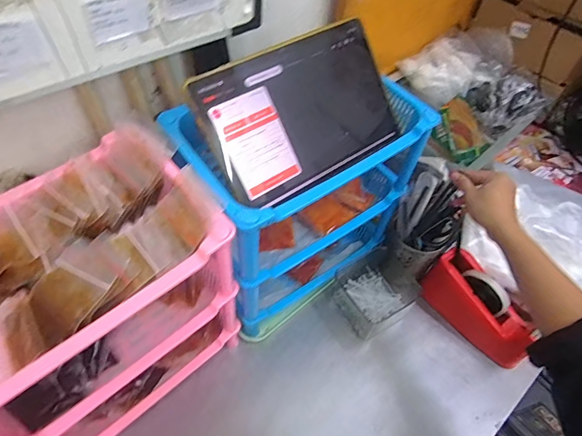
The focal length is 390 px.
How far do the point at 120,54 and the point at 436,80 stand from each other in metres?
0.686

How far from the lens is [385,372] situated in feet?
2.129

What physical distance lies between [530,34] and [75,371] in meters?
1.104

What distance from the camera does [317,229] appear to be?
61.3 cm

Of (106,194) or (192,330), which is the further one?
(192,330)

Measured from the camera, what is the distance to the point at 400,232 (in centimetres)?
64.3

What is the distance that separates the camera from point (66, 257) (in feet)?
1.254

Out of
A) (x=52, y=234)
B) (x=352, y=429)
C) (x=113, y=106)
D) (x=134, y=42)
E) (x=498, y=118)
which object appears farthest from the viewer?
(x=498, y=118)

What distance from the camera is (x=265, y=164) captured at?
0.466 metres

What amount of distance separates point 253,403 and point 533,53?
98.0 centimetres

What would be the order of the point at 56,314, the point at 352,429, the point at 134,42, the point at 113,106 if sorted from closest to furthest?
the point at 56,314 → the point at 134,42 → the point at 113,106 → the point at 352,429

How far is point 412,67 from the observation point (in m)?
0.883

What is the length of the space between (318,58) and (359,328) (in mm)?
447

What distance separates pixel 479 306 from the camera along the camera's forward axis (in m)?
0.649

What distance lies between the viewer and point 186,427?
602mm

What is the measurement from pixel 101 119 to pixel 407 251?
49.1 centimetres

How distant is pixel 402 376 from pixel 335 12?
61.8 cm

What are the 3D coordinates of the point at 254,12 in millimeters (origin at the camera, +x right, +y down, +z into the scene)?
(-47, -262, 511)

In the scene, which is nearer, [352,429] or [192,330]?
[192,330]

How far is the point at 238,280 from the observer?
0.506 meters

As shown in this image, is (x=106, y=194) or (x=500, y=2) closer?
(x=106, y=194)

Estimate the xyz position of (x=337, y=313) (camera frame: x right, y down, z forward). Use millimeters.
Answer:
(85, 173, 703)

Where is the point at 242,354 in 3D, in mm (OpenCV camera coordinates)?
(-81, 229, 651)
